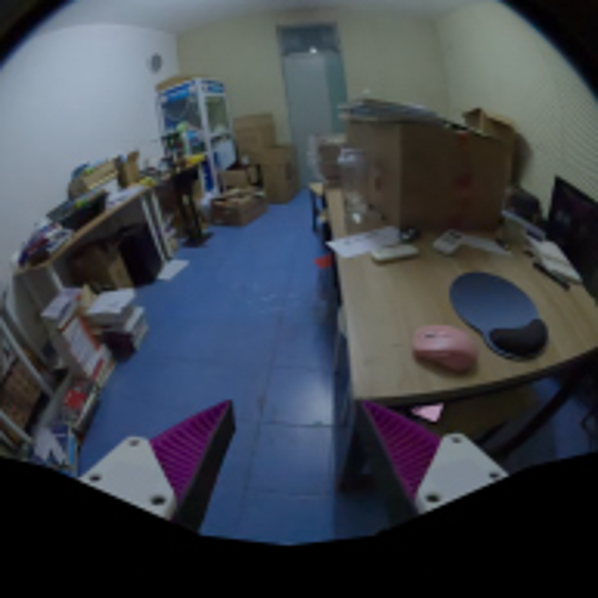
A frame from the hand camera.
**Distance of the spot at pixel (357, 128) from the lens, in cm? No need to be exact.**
80 cm

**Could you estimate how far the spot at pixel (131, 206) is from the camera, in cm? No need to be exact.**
222 cm

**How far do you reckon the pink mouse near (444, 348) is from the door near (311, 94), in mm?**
3983 mm

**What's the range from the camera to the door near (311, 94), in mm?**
3012 mm

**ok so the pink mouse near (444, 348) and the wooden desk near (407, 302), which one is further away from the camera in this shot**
the wooden desk

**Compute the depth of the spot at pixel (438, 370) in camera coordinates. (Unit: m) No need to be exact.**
0.35 m

